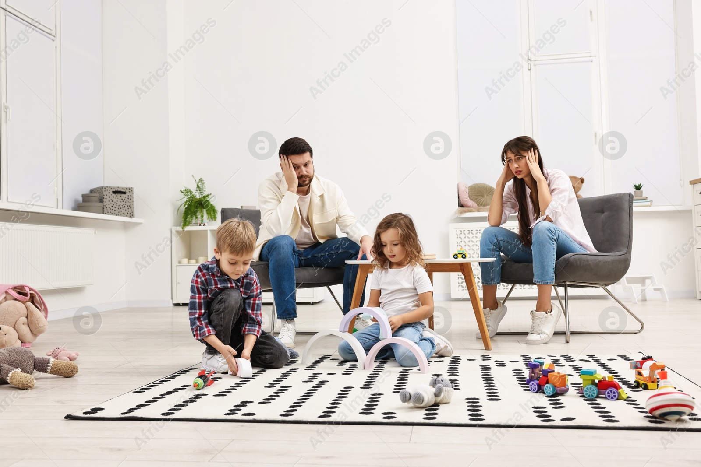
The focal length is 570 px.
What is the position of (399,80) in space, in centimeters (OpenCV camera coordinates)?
(41, -128, 476)

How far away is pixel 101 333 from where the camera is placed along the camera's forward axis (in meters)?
2.99

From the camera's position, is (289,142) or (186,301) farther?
(186,301)

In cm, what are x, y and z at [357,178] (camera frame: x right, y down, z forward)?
(6, -46, 475)

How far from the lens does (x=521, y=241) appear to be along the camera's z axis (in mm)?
2588

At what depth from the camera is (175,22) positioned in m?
4.90

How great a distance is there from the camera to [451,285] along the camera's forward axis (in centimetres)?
459

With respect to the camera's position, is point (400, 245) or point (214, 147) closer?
point (400, 245)

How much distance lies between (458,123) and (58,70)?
316cm

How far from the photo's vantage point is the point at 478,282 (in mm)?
4613

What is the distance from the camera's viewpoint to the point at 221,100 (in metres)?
4.96

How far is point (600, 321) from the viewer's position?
305 cm

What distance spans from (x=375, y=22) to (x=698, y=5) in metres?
2.55

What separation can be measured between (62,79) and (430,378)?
12.6ft

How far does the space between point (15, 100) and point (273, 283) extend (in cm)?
247

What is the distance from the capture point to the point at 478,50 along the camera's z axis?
16.0 ft

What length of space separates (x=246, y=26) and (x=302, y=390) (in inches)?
164

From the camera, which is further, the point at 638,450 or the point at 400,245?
the point at 400,245

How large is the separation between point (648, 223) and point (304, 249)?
318cm

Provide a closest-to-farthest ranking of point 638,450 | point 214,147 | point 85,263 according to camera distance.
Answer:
point 638,450 < point 85,263 < point 214,147

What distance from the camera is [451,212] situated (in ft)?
15.4

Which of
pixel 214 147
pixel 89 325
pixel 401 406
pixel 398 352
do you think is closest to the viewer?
pixel 401 406

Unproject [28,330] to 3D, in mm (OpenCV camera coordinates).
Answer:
(-1361, 411, 2400)
